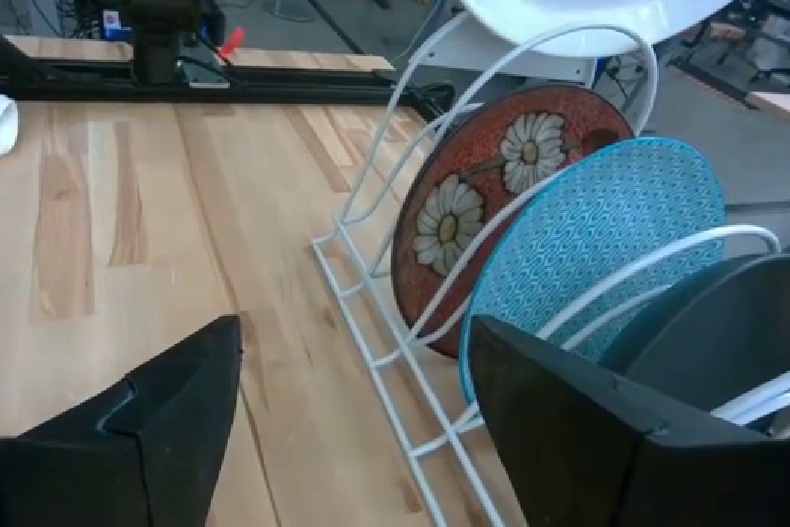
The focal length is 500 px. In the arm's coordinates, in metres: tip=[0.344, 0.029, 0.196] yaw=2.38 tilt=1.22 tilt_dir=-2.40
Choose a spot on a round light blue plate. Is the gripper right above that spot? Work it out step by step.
Round light blue plate: pixel (592, 248)
Where the gripper would land: below the image
Gap right in the image ≈ 0.162 m
Gap up in the image ≈ 0.148 m
Image right, in the arm's axes = (cos(yaw), sin(yaw)) = (cos(2.38), sin(2.38)) = (-0.724, 0.690)
Image up, in the arm's axes = (-sin(yaw), cos(yaw)) = (-0.690, -0.724)
Move = gap right × image right + gap up × image up = 0.162 × (-0.724, 0.690) + 0.148 × (-0.690, -0.724) = (-0.219, 0.005) m
Target = tip + move = (0.344, 0.029) + (-0.219, 0.005) = (0.125, 0.034) m
Length of the move = √((-0.219)² + 0.005²) = 0.219 m
Lined up (within 0.02 m)? 0.219 ≥ 0.02, so no
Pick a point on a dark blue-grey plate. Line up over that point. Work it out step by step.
Dark blue-grey plate: pixel (734, 331)
Where the gripper would land: below the image
Gap right in the image ≈ 0.212 m
Gap up in the image ≈ 0.089 m
Image right, in the arm's axes = (cos(yaw), sin(yaw)) = (cos(2.38), sin(2.38)) = (-0.724, 0.690)
Image up, in the arm's axes = (-sin(yaw), cos(yaw)) = (-0.690, -0.724)
Move = gap right × image right + gap up × image up = 0.212 × (-0.724, 0.690) + 0.089 × (-0.690, -0.724) = (-0.215, 0.082) m
Target = tip + move = (0.344, 0.029) + (-0.215, 0.082) = (0.129, 0.111) m
Length of the move = √((-0.215)² + 0.082²) = 0.230 m
Lined up to begin with (within 0.02 m)? 0.230 ≥ 0.02, so no
